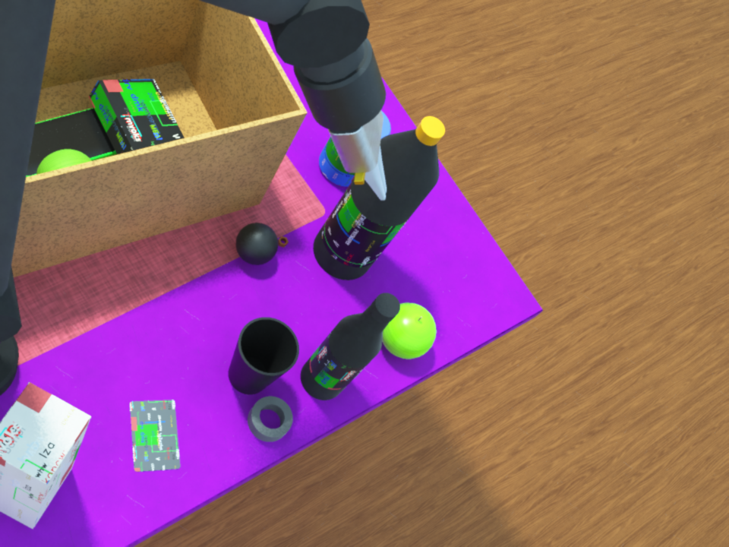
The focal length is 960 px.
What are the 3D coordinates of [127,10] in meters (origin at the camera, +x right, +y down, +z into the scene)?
(-0.307, -0.340, 1.247)

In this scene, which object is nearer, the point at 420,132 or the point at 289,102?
the point at 420,132

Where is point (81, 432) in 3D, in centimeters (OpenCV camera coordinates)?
(-27.7, 15.6, 94.6)

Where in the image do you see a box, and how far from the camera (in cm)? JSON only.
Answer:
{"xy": [36, 452], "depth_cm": 91.3}

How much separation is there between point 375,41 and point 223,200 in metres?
1.416

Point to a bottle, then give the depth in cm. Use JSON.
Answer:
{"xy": [373, 217], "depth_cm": 120.7}

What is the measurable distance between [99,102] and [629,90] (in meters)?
1.970

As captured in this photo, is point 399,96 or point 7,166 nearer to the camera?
point 7,166

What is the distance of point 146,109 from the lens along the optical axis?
1.300m

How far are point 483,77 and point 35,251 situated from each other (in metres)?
1.758

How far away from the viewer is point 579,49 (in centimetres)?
286.5

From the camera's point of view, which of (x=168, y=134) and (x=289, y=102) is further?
(x=168, y=134)

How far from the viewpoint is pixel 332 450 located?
2004 mm

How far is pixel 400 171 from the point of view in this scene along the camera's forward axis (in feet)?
3.737

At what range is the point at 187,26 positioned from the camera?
4.416 feet

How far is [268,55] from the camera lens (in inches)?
47.03

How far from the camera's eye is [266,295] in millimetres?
1291

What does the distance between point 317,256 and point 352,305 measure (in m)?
0.084

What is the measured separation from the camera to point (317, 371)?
120.1cm
